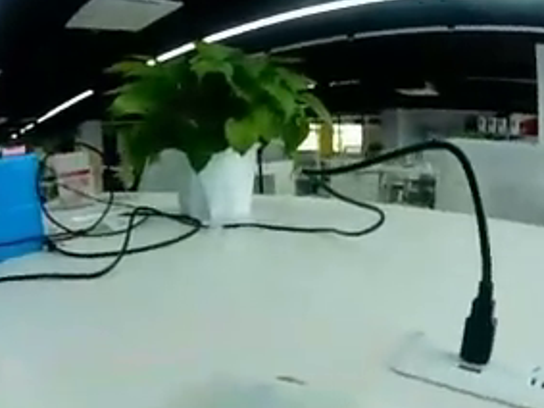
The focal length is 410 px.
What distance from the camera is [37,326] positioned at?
0.877 ft

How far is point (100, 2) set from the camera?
330.4 centimetres

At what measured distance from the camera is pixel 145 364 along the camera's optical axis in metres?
0.207

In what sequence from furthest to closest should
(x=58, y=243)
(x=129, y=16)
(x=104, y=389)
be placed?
(x=129, y=16), (x=58, y=243), (x=104, y=389)

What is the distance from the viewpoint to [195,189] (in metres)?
0.687

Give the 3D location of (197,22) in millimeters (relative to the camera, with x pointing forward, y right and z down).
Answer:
(4339, -861, -2137)

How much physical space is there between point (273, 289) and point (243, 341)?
3.75 inches

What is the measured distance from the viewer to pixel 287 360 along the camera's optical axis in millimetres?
207

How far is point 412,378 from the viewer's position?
0.182 m

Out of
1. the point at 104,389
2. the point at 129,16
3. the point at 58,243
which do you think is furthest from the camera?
the point at 129,16

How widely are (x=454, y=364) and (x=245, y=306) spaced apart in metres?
0.154

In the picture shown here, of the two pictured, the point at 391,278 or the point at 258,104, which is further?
the point at 258,104

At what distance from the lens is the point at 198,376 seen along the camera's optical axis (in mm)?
194

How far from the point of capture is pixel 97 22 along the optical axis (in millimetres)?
3718

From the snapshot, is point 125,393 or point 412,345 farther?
point 412,345

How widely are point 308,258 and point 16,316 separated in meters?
0.290

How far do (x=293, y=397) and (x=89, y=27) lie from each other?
4.665 meters

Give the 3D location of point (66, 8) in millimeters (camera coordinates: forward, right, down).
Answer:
(3475, -2073, -2128)

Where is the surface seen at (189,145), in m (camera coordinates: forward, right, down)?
(0.629, -0.128, -0.095)

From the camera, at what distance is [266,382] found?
7.18 inches

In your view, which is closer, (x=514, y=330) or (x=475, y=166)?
(x=514, y=330)

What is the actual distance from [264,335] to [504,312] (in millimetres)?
176

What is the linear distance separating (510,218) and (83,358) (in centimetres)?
80.0
